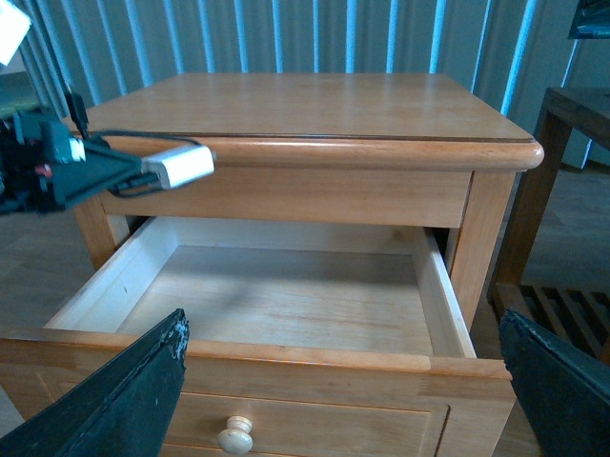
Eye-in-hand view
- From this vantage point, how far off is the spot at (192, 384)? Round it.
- 26cm
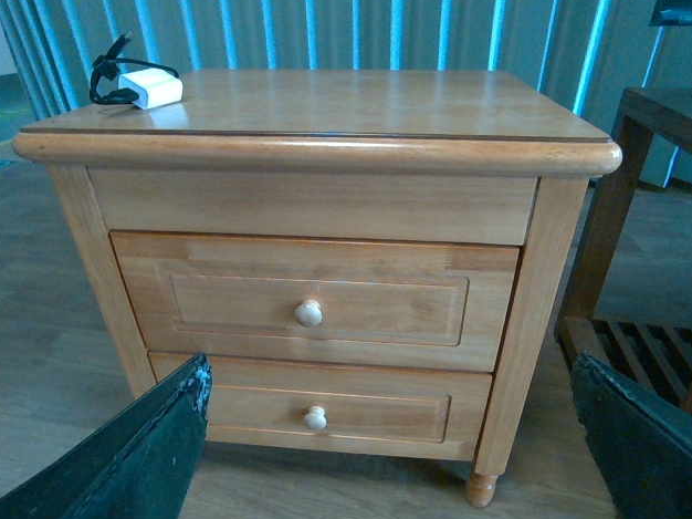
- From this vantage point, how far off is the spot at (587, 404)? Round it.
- 9cm
